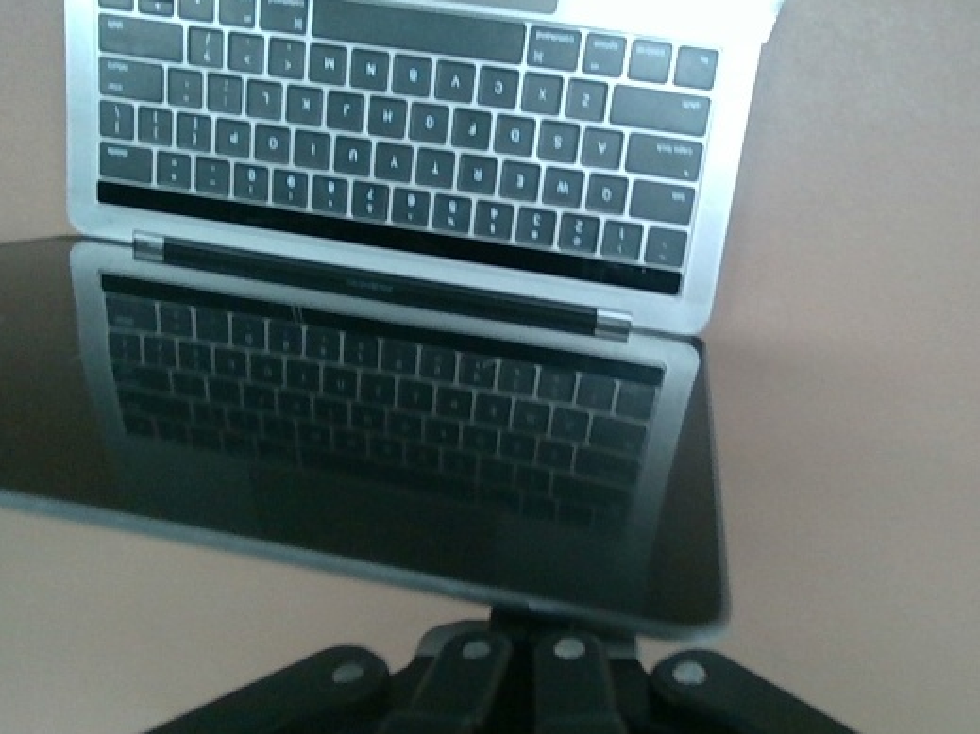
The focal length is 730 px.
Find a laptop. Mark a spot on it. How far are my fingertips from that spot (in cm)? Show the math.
Where the fingertips would meet: at (545, 597), depth ≈ 16.4 cm
Laptop: at (473, 83), depth ≈ 30.7 cm
Forward = object depth - fingertip depth = 30.7 - 16.4 = 14.3 cm
Right of the fingertips ≈ -4.0 cm
Down from the fingertips ≈ -16.4 cm
Total distance = √(forward² + right² + down²) = √(14.3² + (-4.0)² + (-16.4)²) = 22.1 cm
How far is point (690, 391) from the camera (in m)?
0.251
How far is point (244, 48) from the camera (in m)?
0.315
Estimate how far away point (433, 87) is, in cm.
30.9
